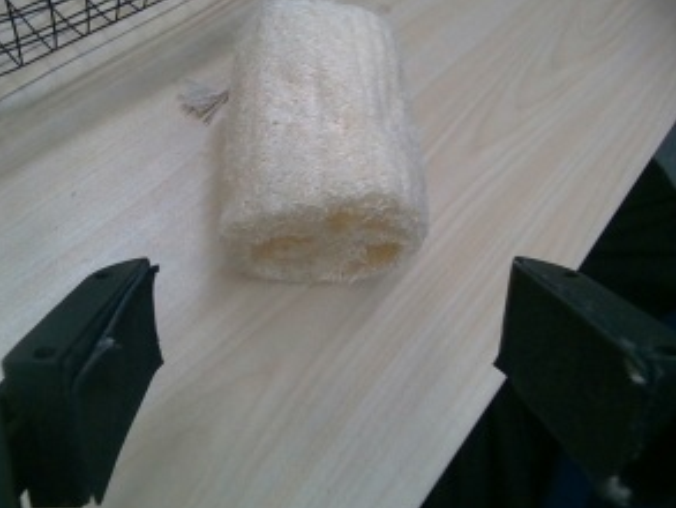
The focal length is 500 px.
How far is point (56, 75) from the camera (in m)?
0.19
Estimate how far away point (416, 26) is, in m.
0.25
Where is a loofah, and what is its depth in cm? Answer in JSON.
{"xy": [324, 213], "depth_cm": 13.4}
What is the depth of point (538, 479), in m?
0.25
